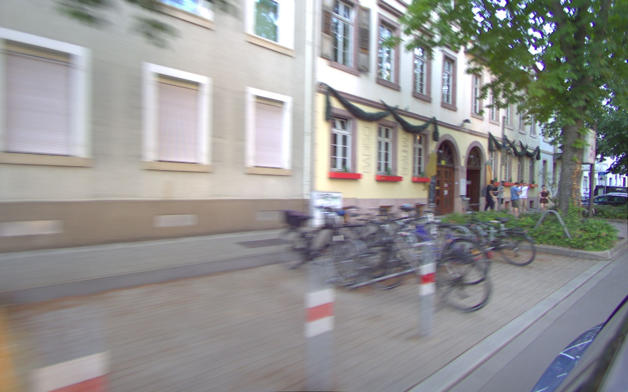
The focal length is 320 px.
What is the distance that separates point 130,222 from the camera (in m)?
6.99

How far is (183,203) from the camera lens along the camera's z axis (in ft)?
25.2

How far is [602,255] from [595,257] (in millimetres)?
167

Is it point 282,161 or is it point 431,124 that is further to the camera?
point 431,124

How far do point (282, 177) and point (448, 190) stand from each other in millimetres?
10389

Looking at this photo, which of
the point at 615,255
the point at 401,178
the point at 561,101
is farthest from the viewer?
the point at 401,178

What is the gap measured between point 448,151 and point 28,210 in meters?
17.1

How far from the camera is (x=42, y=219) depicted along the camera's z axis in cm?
608

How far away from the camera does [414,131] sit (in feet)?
45.7

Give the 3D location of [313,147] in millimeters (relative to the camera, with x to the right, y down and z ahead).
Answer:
(111, -1354, 10265)

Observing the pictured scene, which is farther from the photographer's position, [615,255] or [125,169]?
[615,255]

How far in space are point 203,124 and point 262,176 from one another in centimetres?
207

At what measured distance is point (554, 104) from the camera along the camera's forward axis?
9261mm

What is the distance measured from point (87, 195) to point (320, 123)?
6605mm

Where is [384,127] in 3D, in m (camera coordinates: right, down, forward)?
(2.95, -2.47, 12.86)

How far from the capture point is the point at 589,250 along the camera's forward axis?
24.5ft

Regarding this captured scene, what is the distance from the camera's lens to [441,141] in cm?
1764

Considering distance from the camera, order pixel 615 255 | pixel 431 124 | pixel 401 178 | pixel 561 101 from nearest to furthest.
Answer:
pixel 615 255
pixel 561 101
pixel 401 178
pixel 431 124

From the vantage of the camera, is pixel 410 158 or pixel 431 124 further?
pixel 431 124

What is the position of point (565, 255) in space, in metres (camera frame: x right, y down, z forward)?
(5.96, 1.42, 7.58)

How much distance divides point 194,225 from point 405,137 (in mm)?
9260

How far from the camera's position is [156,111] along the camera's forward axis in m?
7.47

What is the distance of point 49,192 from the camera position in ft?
20.1
